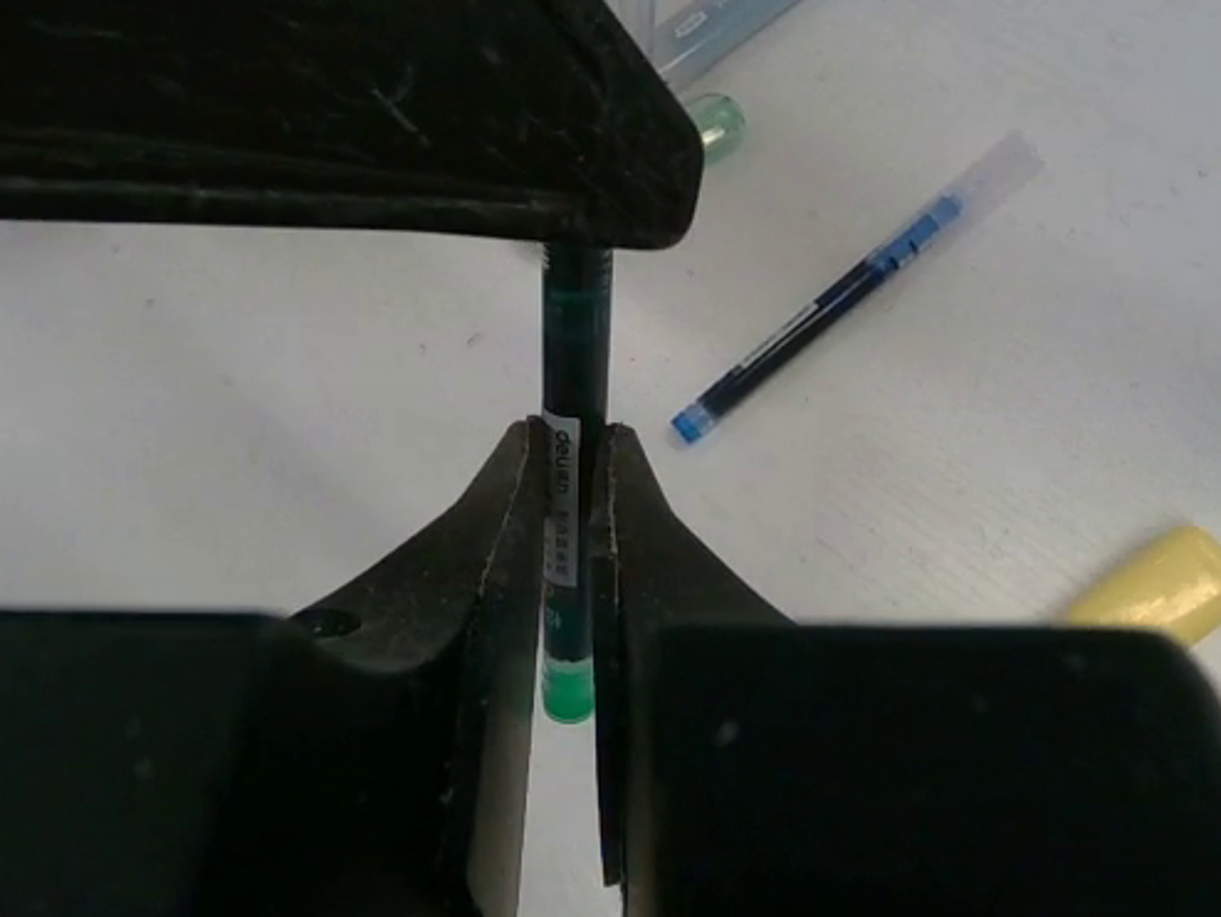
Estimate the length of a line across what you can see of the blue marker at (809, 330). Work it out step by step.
Actual size ~ 14.4 cm
Edge pixels: (680, 438), (1030, 147)
Apparent size = sqrt((1030 - 680)**2 + (438 - 147)**2) = 455 px
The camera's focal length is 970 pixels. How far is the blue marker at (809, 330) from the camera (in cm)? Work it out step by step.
Depth = focal length * actual size / apparent size = 970 * 14.4 / 455 = 30.7 cm
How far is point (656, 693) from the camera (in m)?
0.042
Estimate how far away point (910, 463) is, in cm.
28.2
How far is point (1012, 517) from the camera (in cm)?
26.9
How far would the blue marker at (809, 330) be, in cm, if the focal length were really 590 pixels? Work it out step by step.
Depth = focal length * actual size / apparent size = 590 * 14.4 / 455 = 18.7 cm
